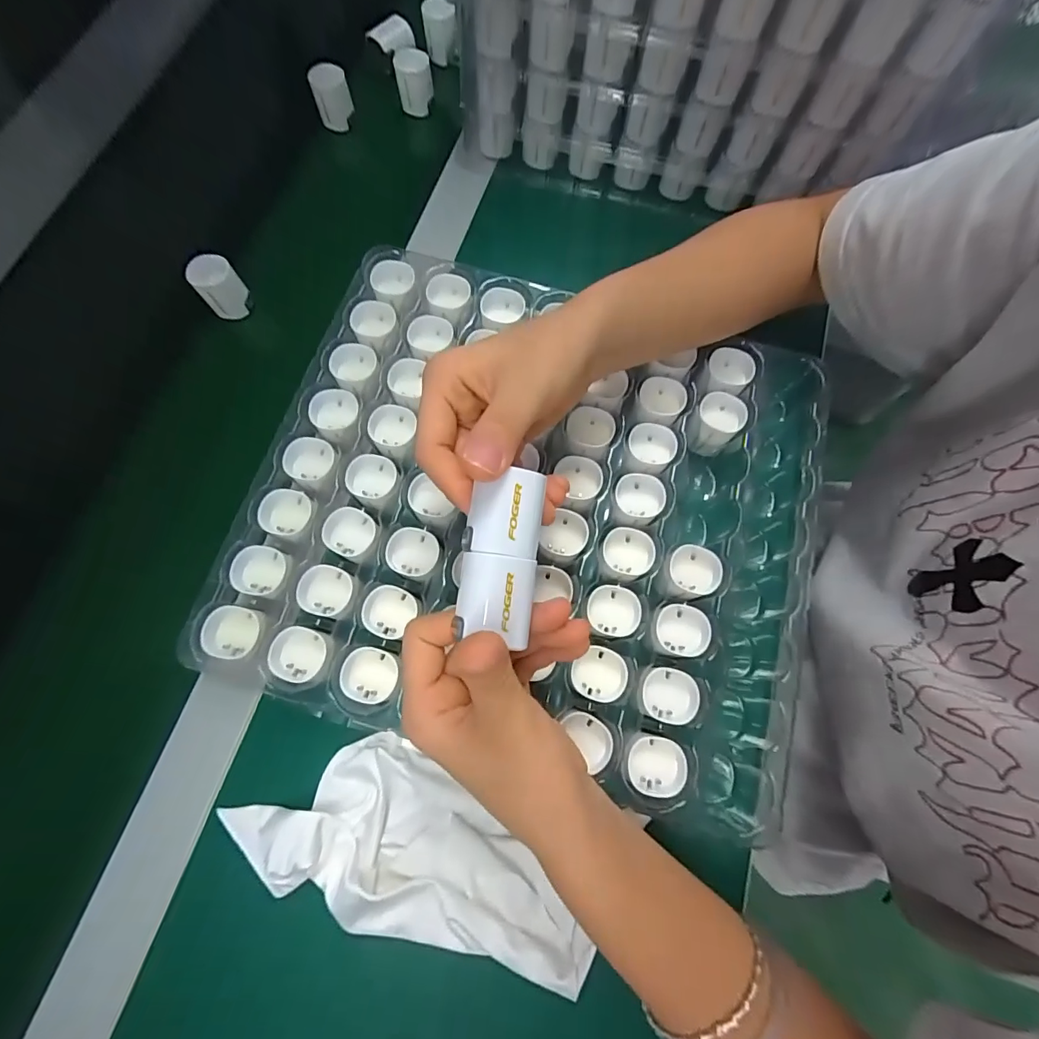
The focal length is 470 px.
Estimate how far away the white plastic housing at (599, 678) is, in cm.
26.7
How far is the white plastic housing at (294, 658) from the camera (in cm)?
26.2
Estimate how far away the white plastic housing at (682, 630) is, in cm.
27.3
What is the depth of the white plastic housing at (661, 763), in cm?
25.2
